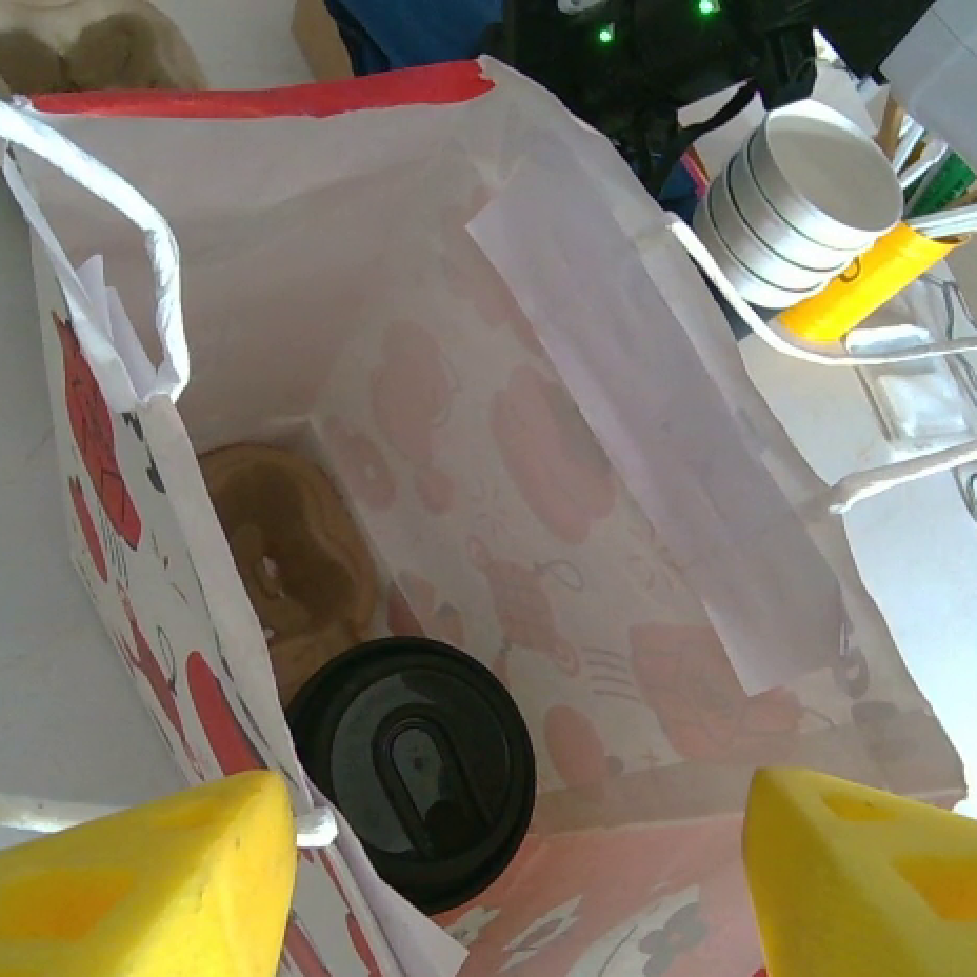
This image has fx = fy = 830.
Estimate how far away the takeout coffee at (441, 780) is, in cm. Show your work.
Actual size ≈ 8.8 cm
Edge pixels: (349, 650), (504, 869)
Size in the image = √((504 - 349)² + (869 - 650)²) = 268 px
Depth = focal length · actual size / size in the image = 830 · 8.8 / 268 = 27.3 cm
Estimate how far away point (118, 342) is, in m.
0.148
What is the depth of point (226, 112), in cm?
17.5
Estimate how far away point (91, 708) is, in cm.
34.6
